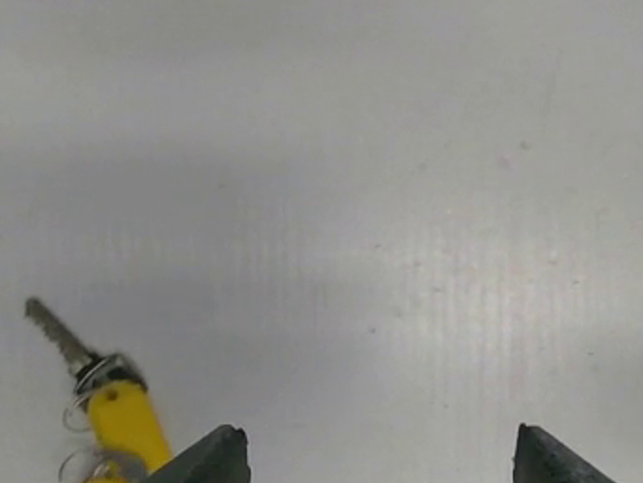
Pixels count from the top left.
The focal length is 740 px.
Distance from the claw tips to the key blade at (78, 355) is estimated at 16.2 cm.
